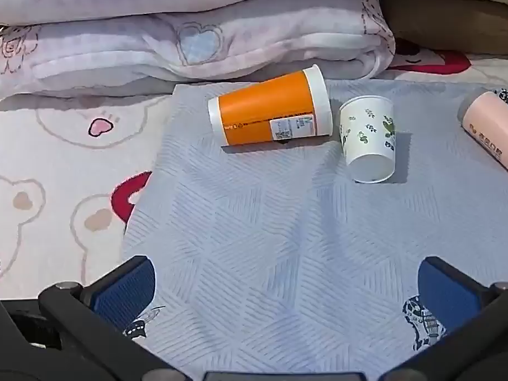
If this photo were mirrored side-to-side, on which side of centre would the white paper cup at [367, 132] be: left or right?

left

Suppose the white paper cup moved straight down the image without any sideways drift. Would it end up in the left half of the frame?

no

